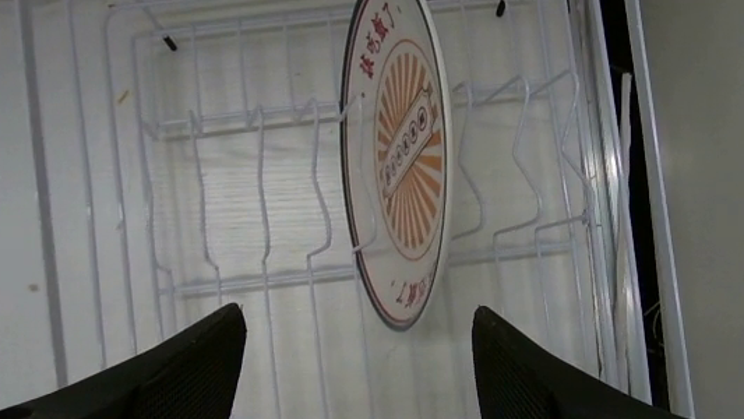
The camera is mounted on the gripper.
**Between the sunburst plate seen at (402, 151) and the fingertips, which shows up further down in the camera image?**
the fingertips

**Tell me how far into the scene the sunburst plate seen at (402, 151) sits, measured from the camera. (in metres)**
0.286 metres

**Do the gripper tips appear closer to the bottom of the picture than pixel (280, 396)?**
no

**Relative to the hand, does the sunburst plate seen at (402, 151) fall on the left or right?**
right

